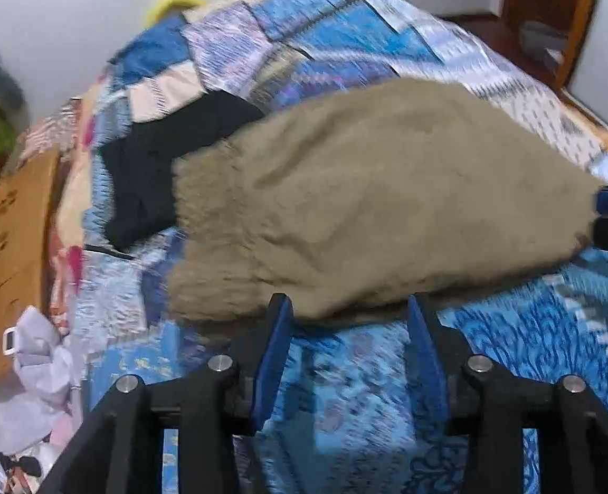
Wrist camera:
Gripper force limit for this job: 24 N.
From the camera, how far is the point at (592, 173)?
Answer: 28.3 centimeters
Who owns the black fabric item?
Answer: I can't tell who owns it from a photo.
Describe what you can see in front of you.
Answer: A tan piece of fabric lies on a patchwork-patterned cover with many blue sections, and a black fabric item is beside it. Something white and a brown, flat-looking object are at the left edge. Dark gripper parts with blue inner surfaces reach in from the bottom.
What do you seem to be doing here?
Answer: I seem to be handling or folding a piece of fabric laid out in front of me.
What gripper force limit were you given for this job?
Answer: The gripper force limit is 24 N.
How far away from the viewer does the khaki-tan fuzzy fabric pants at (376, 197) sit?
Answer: 17.0 centimeters
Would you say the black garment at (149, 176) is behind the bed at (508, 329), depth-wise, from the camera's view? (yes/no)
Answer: Yes
